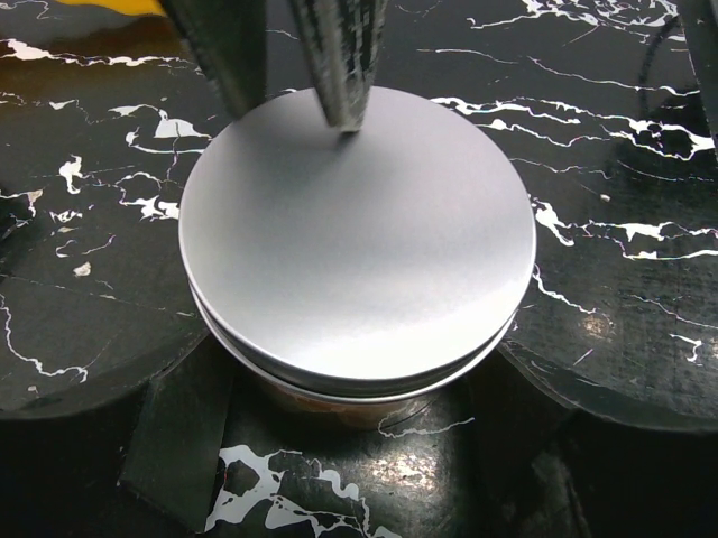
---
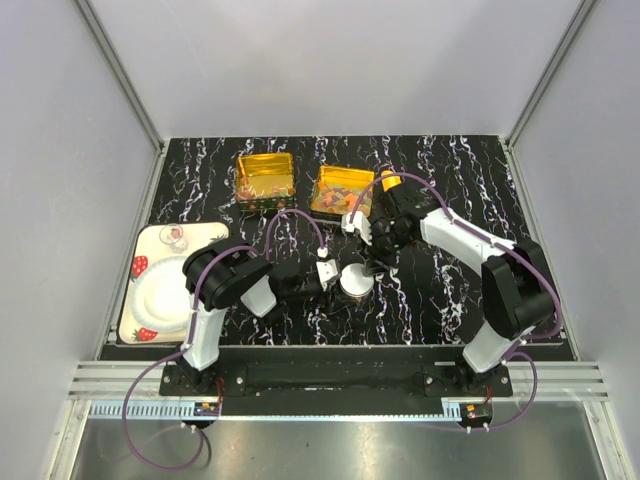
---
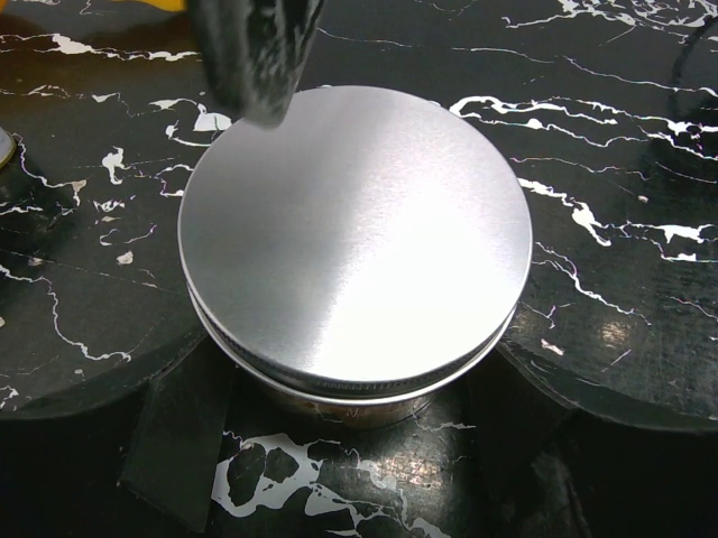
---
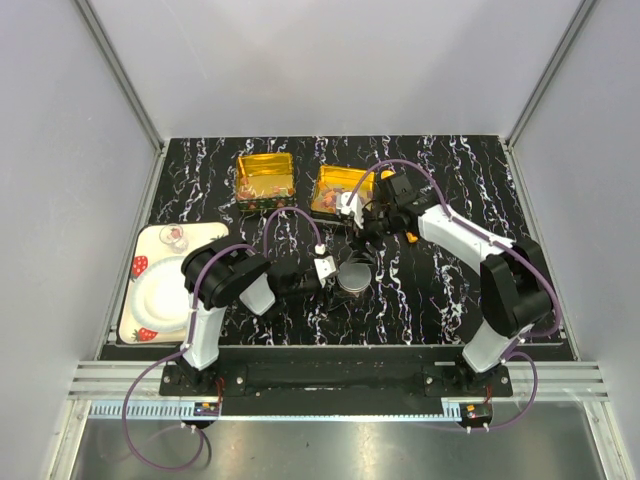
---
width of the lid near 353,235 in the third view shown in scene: 8.2 cm
